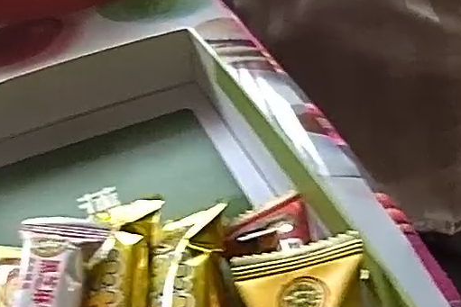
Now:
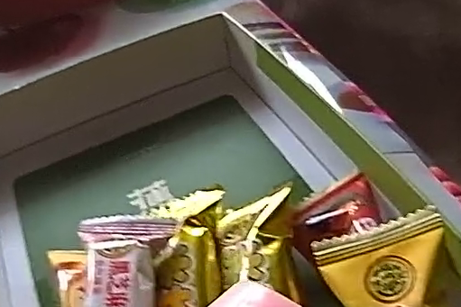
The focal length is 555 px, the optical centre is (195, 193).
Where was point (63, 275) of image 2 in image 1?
[4, 270]
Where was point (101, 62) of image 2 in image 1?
[68, 68]
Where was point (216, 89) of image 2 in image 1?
[177, 102]
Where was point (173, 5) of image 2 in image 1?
[150, 16]
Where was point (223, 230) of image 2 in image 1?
[157, 240]
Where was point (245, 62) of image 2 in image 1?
[206, 78]
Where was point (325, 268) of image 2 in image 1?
[242, 284]
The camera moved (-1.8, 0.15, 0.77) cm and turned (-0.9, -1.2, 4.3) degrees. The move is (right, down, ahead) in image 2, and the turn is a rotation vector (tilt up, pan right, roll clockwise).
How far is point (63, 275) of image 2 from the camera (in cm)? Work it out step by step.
Match in image 1: (4, 270)
Lens distortion: too large to triangulate
Depth ≈ 19.2 cm
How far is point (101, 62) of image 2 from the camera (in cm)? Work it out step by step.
Match in image 1: (68, 68)
Lens distortion: too large to triangulate
Depth ≈ 27.2 cm
